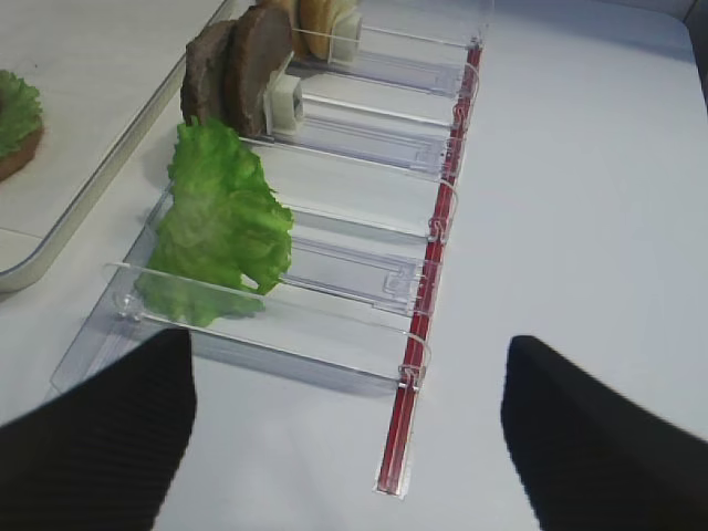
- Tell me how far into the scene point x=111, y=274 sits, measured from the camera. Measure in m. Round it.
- It's 0.34 metres away.
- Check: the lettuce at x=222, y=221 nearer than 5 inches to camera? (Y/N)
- N
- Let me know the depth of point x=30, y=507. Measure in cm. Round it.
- 6 centimetres, roughly.
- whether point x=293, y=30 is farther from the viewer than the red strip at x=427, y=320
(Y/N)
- Y
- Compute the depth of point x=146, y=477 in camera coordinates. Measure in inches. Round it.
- Roughly 4 inches from the viewpoint.
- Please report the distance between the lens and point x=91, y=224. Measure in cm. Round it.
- Approximately 36 centimetres.
